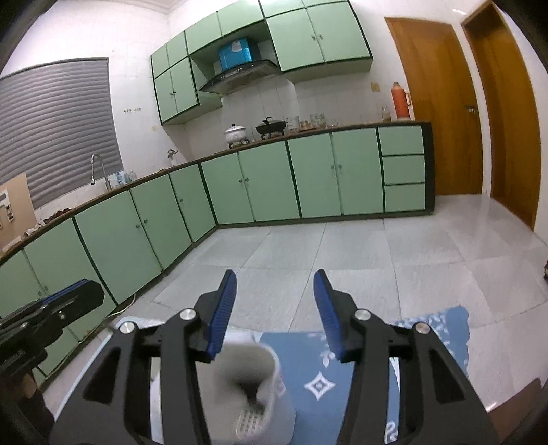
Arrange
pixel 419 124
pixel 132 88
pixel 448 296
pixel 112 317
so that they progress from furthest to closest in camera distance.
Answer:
pixel 132 88
pixel 419 124
pixel 112 317
pixel 448 296

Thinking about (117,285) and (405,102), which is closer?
(117,285)

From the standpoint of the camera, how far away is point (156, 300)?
1209 mm

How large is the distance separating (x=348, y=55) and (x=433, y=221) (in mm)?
1501

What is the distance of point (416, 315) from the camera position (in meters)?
0.701

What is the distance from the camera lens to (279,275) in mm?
1256

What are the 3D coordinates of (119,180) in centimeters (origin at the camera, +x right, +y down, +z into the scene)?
(-151.1, -42.0, 160.2)

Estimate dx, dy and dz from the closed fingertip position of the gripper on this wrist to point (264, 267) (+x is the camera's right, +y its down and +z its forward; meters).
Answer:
(-0.069, 0.250, 1.252)

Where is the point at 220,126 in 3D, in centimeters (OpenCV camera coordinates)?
(-65.5, -118.4, 229.6)

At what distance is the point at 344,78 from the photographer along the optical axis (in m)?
1.637

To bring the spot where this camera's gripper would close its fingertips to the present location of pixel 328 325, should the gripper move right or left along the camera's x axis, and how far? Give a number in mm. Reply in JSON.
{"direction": "right", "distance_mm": 23}

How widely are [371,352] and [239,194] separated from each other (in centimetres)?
199.6

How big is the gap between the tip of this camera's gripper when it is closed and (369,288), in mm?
1001

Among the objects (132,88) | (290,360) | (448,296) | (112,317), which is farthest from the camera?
(132,88)

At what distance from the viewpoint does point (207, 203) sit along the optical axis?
6.893 feet

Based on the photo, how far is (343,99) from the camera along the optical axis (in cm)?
173.9

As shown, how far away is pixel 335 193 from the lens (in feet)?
5.469

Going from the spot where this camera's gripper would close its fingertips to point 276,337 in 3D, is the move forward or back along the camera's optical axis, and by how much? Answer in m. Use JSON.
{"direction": "forward", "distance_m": 0.124}

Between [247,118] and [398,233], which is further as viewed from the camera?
[247,118]

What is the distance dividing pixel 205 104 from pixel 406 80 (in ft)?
6.949

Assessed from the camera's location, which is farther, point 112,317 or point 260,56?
point 260,56

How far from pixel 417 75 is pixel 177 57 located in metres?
2.571

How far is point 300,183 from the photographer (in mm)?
1736

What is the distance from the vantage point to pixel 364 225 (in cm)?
158.6

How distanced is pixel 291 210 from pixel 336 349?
5.966 feet

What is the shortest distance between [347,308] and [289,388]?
170 millimetres

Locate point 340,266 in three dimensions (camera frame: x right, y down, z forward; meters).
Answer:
(0.394, 0.251, 1.194)
